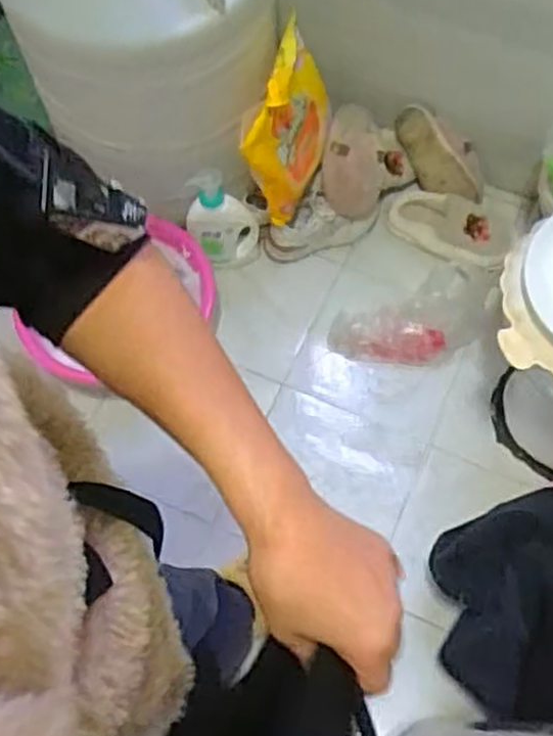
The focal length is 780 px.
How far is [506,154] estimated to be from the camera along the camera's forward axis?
1.605 metres

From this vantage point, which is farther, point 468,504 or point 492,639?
point 468,504

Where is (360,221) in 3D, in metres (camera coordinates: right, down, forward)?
(0.175, -0.306, 1.608)

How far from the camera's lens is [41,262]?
0.420 m

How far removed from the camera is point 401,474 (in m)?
1.453

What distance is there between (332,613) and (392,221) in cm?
129.9

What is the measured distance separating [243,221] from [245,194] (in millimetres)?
75

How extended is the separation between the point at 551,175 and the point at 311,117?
458mm

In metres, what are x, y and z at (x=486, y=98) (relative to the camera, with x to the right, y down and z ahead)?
(0.414, -0.533, 1.504)

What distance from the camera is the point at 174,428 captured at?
0.438m

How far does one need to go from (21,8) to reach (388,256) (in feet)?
2.658

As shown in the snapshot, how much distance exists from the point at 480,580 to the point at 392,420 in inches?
15.42

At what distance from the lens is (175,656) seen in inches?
20.32

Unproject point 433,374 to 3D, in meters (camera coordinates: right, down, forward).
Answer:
(0.309, 0.012, 1.519)

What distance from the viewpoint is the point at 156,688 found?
48.6cm

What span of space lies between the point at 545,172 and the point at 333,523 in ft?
3.641

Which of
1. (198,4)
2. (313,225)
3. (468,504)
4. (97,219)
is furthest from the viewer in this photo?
(313,225)

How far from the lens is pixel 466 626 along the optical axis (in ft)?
3.826

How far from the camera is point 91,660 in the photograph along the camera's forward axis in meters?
0.442

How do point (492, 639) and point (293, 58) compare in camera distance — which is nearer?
point (492, 639)

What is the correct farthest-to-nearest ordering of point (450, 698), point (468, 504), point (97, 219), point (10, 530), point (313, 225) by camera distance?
point (313, 225), point (468, 504), point (450, 698), point (97, 219), point (10, 530)

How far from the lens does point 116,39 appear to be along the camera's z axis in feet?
3.993

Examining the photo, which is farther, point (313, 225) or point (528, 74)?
point (313, 225)
